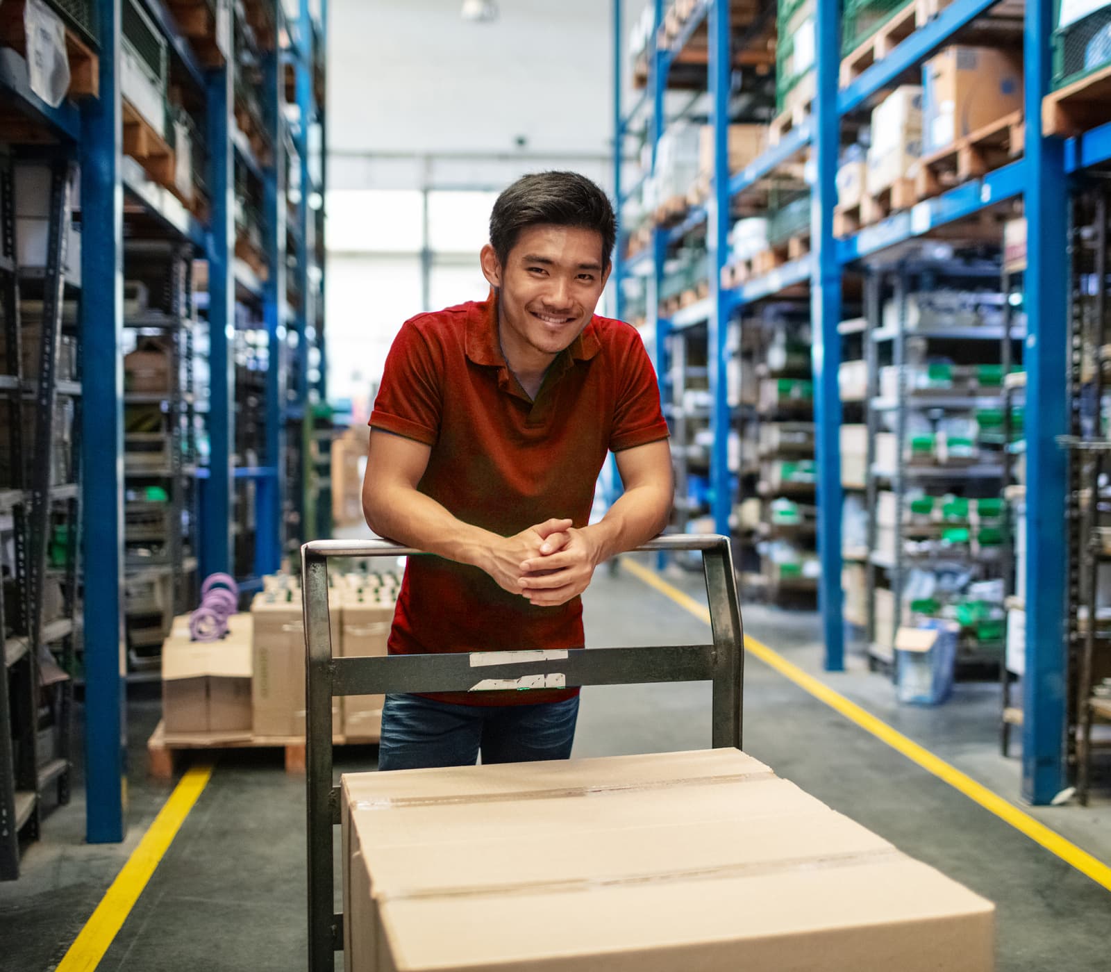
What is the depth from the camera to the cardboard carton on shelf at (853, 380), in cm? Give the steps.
Edge pixels: (853, 360), (853, 401)
Physical size across the view ≈ 30.8 cm
Size in the image = 401 - 360 = 41 px
Focal length ≈ 1090 px
Distance from the camera = focal length * physical size / size in the image = 1090 * 30.8 / 41 = 818.8 cm
